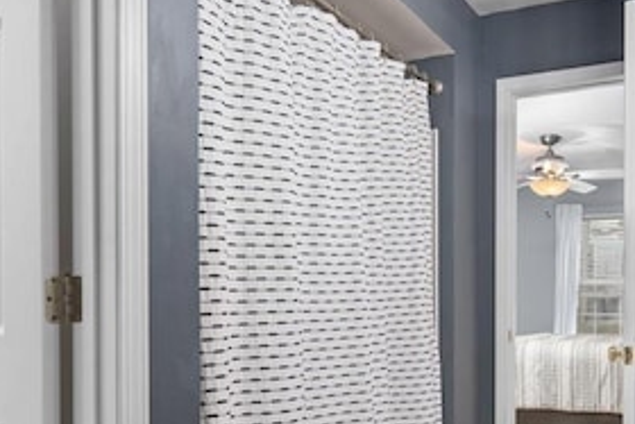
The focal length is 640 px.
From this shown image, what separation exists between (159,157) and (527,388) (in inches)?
143

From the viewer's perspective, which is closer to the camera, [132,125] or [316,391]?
[132,125]

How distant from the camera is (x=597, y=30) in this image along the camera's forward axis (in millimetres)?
2795

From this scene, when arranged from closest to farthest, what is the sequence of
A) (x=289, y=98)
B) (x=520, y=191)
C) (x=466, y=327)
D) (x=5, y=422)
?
(x=5, y=422) < (x=289, y=98) < (x=466, y=327) < (x=520, y=191)

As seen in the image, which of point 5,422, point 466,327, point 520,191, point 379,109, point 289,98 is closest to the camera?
point 5,422

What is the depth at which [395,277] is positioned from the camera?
2.29m

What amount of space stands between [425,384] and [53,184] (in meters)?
1.52

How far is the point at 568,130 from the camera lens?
514 centimetres

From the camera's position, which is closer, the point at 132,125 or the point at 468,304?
the point at 132,125

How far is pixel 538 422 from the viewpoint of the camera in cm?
420

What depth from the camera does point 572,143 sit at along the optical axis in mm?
5526

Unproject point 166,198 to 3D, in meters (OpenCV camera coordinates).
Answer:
(-0.29, -0.02, 1.35)

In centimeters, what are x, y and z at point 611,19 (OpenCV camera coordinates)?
(128, -82, 278)

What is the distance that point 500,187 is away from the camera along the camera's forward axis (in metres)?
2.93

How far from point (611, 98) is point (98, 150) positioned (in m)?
4.02

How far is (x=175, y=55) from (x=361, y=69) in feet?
3.20

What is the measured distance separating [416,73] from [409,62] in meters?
0.31

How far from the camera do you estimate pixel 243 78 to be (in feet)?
5.68

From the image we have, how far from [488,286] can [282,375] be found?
152cm

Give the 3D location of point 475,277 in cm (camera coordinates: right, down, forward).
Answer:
(74, 31, 290)

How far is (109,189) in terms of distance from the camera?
1268 mm

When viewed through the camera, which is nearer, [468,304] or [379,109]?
[379,109]

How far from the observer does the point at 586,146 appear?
5.58 meters
